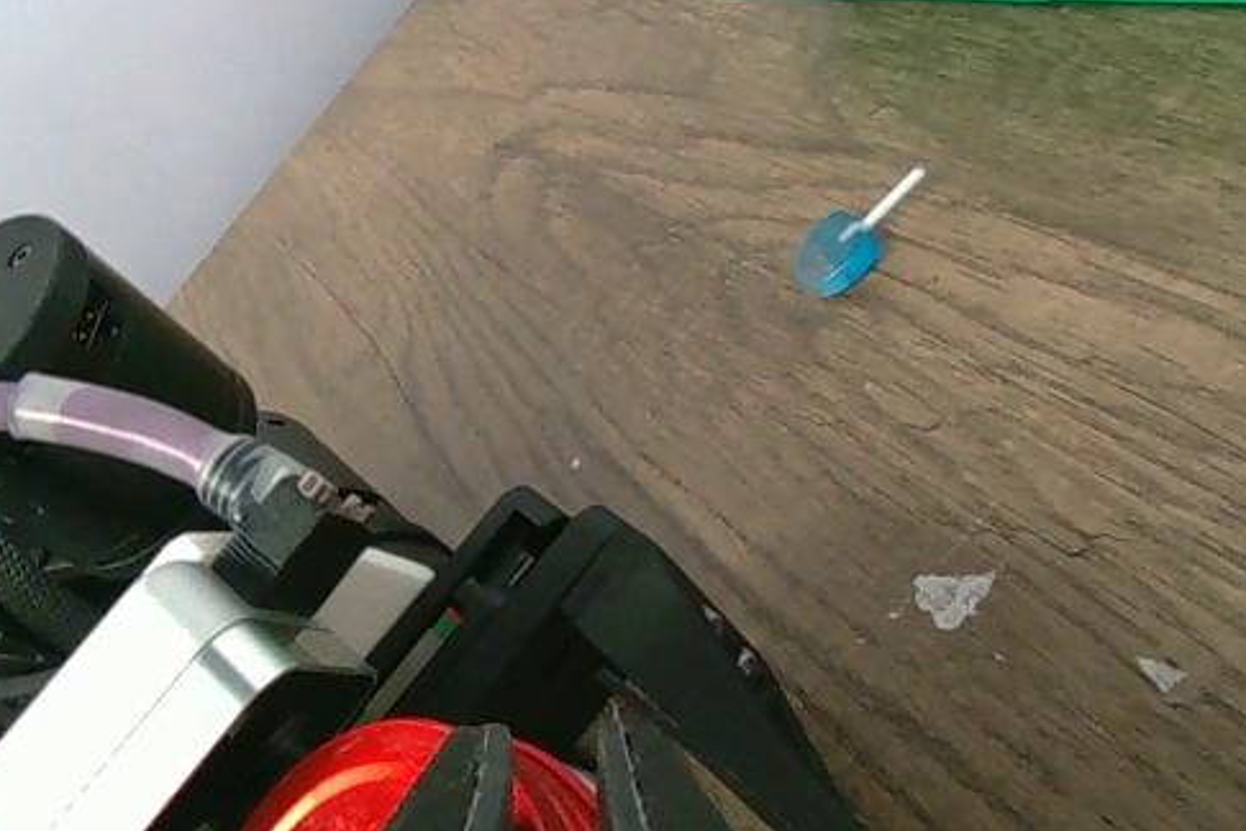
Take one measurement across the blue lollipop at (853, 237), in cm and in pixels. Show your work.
Real size ≈ 4.2 cm
Opposite edges: (805, 287), (922, 169)
Size in the image = √((922 − 805)² + (287 − 169)²) = 166 px
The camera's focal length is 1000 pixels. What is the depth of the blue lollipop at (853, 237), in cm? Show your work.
Distance = focal length × real size / size in the image = 1000 × 4.2 / 166 = 25.3 cm
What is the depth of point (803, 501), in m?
0.242
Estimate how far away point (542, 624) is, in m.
0.172
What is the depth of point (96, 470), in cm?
19.0
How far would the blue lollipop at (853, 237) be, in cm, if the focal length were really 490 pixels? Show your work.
Distance = focal length × real size / size in the image = 490 × 4.2 / 166 = 12.4 cm
